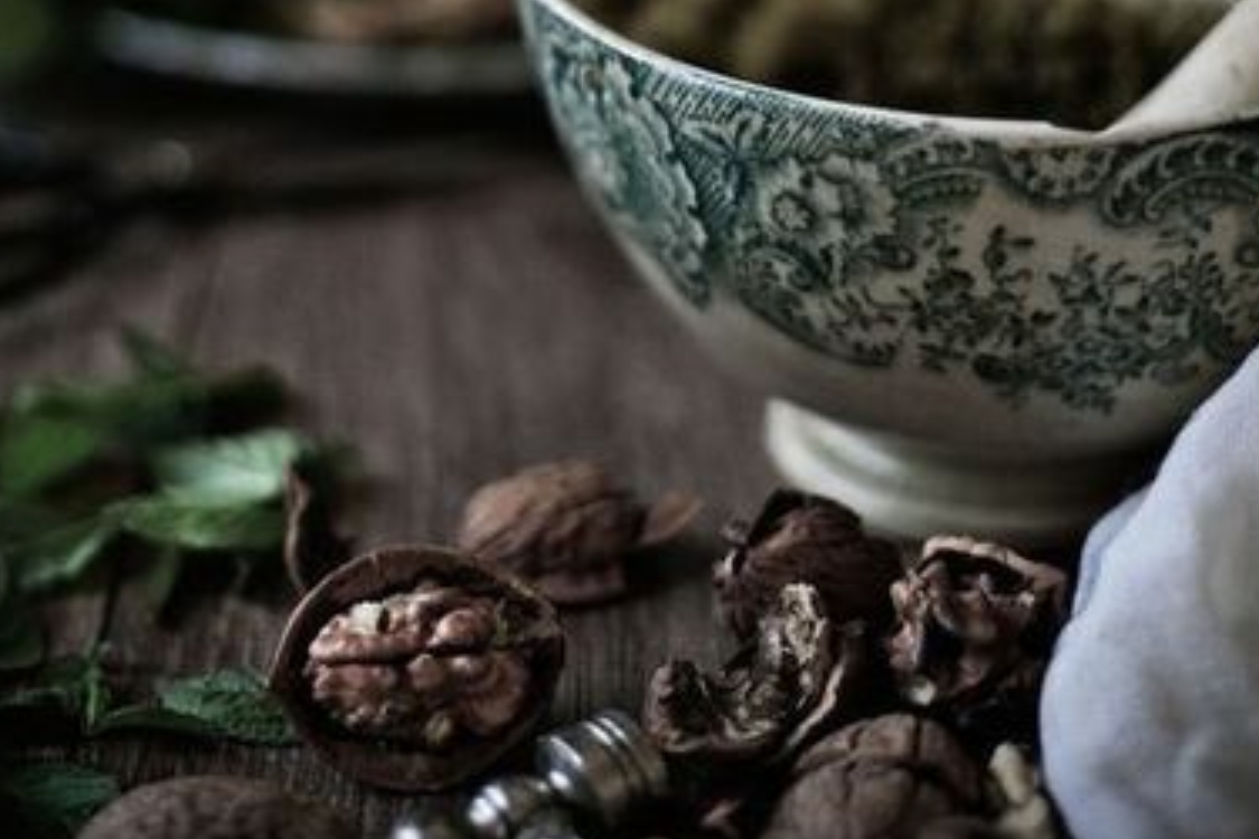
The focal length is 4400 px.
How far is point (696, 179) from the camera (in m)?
0.634
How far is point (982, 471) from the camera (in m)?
0.654
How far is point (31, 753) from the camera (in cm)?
61.2
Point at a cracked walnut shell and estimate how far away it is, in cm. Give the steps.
Position in the image: (417, 666)
Opposite edges: (273, 686), (562, 646)
Apparent size = √((562 - 273)² + (686 - 646)²) = 292 px
True size ≈ 4.0 cm
Distance = focal length × true size / apparent size = 4400 × 4.0 / 292 = 60.3 cm
